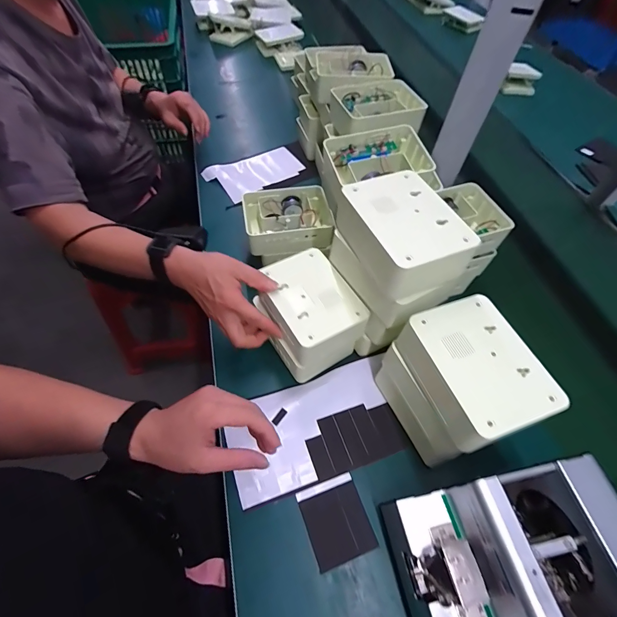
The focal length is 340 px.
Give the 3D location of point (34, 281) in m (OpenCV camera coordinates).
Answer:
(-1.132, -0.107, 1.378)

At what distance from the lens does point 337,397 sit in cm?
48.1

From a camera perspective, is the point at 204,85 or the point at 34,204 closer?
the point at 34,204

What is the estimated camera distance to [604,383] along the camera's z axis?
580 millimetres

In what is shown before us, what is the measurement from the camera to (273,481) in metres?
0.418

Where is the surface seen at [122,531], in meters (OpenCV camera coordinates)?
(-0.255, 0.306, 0.455)

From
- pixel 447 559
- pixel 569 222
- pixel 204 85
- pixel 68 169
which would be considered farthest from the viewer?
pixel 204 85

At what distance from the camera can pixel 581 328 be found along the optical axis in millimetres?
624

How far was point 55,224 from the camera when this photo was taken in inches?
19.41

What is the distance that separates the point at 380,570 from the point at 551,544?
18.0cm

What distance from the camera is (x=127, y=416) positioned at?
346mm

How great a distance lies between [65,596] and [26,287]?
135.5 cm

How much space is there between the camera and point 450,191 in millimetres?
531

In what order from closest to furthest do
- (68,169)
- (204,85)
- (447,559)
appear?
1. (447,559)
2. (68,169)
3. (204,85)

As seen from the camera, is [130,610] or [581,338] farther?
[581,338]

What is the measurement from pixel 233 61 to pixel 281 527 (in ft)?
4.140

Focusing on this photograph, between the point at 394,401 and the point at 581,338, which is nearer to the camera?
the point at 394,401

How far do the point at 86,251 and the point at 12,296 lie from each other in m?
1.262

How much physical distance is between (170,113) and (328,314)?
59.3cm

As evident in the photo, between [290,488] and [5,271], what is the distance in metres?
1.582

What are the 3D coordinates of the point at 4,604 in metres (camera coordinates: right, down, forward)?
(-0.351, 0.343, 0.380)

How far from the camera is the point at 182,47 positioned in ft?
3.803

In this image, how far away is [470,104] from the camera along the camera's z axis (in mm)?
483
